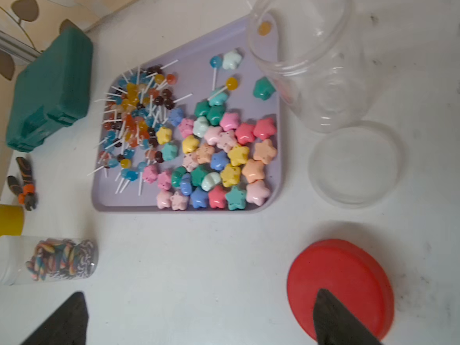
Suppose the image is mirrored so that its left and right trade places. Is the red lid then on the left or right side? left
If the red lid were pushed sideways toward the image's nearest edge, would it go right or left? right
